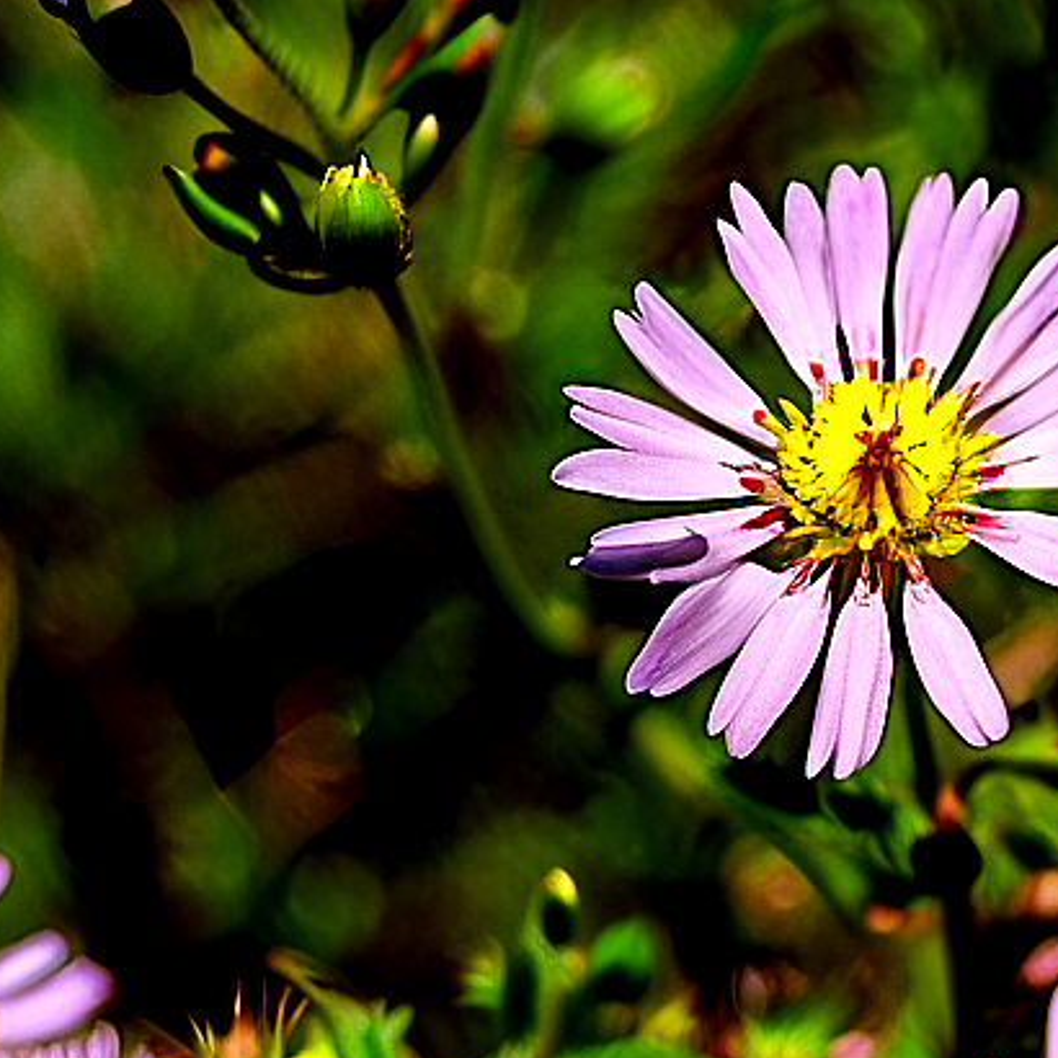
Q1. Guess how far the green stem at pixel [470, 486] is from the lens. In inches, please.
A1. around 6.5 in

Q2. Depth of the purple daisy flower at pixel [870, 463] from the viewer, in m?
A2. around 0.145 m

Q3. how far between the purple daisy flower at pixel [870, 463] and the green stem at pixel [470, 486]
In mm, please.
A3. around 28 mm

